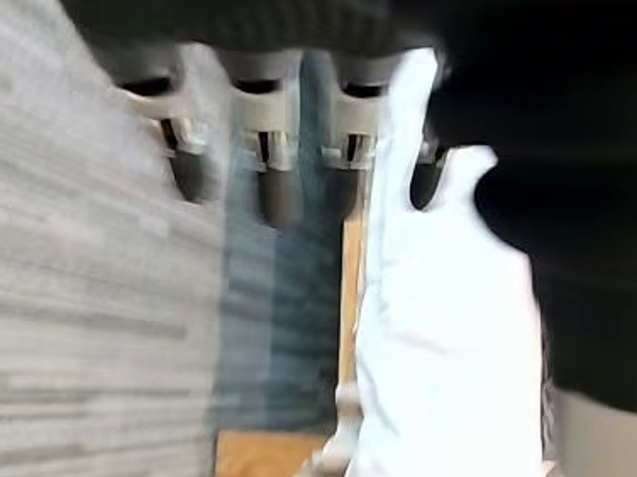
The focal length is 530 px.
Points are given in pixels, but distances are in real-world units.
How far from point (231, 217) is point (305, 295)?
0.312 m

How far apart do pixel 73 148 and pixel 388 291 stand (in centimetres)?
52.2

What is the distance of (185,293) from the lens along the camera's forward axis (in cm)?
96.5

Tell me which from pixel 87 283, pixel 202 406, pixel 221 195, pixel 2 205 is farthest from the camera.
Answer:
pixel 221 195

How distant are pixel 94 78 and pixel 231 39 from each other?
863 millimetres

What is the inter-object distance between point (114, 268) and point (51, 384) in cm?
19.9

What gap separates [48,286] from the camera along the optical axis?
0.755 metres

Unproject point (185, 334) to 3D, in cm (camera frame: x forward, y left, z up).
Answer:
(95.2, 23.9, -17.3)

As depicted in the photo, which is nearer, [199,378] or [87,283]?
[87,283]

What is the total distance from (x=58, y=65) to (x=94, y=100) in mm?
63

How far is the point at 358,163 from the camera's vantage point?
6.87 inches

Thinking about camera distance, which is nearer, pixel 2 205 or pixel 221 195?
pixel 2 205

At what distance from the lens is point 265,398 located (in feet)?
3.684

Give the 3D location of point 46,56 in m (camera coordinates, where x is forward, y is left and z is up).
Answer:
(0.806, 0.372, 0.244)

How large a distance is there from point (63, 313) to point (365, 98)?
2.405 feet

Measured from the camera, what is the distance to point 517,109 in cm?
6.5

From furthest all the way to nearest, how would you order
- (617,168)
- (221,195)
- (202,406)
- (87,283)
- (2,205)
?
(221,195), (202,406), (87,283), (2,205), (617,168)

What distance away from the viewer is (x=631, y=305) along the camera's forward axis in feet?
0.225

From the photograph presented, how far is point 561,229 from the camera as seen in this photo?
6.9 centimetres

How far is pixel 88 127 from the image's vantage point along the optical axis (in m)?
0.847

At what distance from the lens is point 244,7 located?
8.2 cm

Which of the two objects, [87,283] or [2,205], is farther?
[87,283]

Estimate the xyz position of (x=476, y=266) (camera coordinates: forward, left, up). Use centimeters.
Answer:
(85.4, -25.8, -4.6)
